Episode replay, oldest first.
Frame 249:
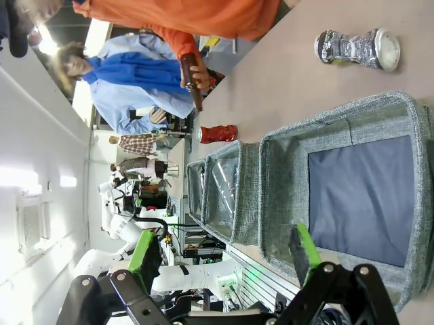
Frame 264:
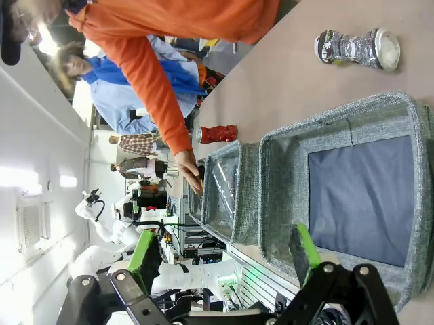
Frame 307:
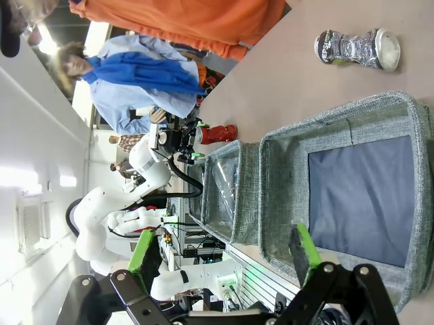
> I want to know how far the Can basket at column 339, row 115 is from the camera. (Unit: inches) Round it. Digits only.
10
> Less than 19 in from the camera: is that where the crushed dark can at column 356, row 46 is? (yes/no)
Yes.
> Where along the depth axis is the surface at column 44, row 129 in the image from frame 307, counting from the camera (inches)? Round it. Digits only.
110
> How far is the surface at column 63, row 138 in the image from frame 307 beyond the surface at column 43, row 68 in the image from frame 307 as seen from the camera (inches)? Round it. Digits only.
44
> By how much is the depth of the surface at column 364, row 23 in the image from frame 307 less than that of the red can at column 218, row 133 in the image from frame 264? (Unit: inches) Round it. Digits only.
19
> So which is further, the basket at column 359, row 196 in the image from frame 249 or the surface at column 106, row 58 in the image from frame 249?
surface at column 106, row 58 in the image from frame 249
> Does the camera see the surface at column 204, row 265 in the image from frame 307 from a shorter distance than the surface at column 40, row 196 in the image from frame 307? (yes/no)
Yes.
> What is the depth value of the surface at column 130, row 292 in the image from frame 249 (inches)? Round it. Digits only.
3
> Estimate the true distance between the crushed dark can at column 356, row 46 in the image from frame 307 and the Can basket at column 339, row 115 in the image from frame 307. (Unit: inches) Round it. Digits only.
4
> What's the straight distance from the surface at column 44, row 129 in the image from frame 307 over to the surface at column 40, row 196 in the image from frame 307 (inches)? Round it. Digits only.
37
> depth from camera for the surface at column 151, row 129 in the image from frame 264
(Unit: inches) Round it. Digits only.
55
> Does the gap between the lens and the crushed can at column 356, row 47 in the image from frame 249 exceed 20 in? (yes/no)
No.
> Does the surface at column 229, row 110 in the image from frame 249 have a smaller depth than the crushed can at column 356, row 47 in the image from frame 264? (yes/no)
No.
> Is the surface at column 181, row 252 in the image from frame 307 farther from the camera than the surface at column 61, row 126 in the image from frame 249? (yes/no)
No.
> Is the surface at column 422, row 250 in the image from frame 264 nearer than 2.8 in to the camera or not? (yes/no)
No.
